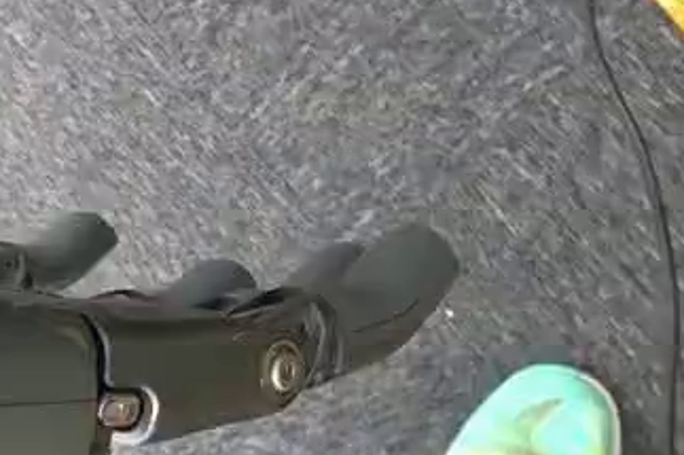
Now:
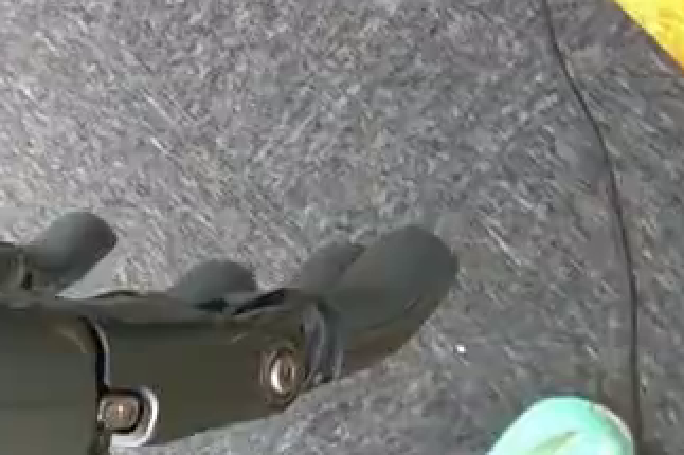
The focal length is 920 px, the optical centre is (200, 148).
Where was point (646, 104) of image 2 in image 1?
[654, 79]
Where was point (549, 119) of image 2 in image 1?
[553, 89]
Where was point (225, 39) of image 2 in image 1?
out of view
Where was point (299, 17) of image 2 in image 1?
out of view
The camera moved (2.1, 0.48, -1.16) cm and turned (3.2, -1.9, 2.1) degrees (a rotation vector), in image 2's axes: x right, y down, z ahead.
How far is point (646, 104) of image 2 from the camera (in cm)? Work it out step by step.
Same point in image 1: (654, 79)
Lens distortion: small
Corrected for the turn = (654, 79) rotated by (-3.2, 1.9, -2.1) degrees = (689, 112)
Parallax in x = 689 - 646 = 43 px
Pixels from centre = 689 - 200 = 489 px
Depth = (focal length * move right - pixels from centre * move ahead) / parallax = (920 * 2.1 - 489 * (-1.16)) / 43 = (1932 - (-567.24)) / 43 = 2499.24 / 43 = 58.1 cm
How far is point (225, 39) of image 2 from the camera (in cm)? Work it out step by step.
Same point in image 1: out of view, so can't triangulate
Depth by eye: about 75.6 cm
